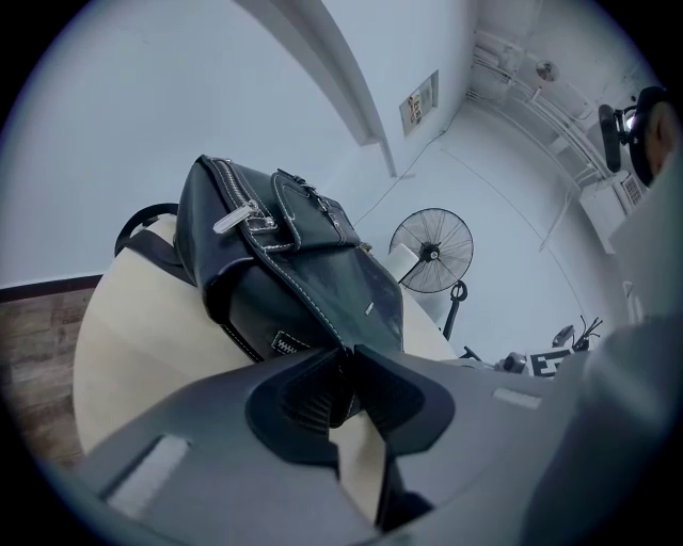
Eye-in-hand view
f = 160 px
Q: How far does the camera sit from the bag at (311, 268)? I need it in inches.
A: 5.6 inches
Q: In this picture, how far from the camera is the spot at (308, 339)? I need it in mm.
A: 108 millimetres
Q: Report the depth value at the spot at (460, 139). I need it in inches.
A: 51.8 inches
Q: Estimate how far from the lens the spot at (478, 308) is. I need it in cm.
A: 139.3 centimetres
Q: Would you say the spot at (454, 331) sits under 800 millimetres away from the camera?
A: no
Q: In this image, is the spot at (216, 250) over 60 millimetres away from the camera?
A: yes
